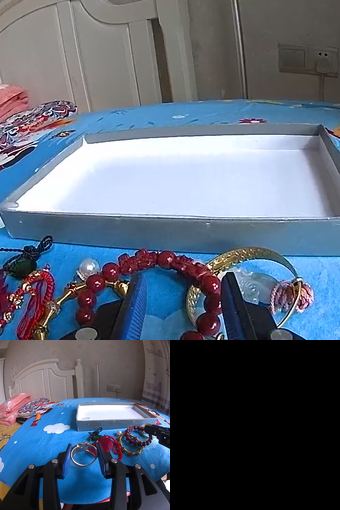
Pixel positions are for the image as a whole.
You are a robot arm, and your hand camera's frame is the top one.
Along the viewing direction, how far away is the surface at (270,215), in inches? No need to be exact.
8
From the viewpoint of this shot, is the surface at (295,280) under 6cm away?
Nope.
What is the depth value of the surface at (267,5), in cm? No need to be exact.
69
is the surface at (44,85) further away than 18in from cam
Yep.
